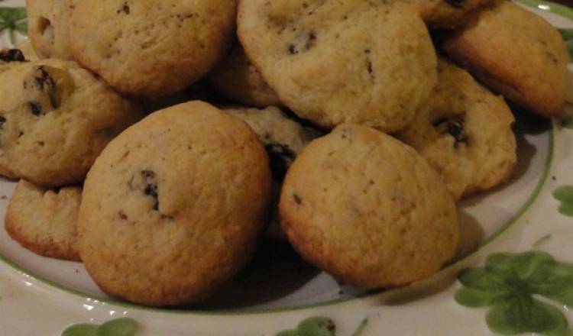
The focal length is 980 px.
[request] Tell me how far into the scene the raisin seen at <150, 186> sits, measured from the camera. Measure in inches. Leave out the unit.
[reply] 10.6
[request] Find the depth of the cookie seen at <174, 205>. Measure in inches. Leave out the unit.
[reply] 10.5
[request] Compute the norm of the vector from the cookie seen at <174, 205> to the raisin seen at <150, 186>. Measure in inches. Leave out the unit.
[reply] 0.4
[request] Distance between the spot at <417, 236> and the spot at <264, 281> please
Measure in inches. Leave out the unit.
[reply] 2.1
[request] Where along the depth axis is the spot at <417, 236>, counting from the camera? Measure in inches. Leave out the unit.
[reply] 10.4
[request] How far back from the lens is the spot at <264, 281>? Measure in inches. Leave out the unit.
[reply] 11.5
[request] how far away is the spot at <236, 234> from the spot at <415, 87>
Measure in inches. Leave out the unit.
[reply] 2.8
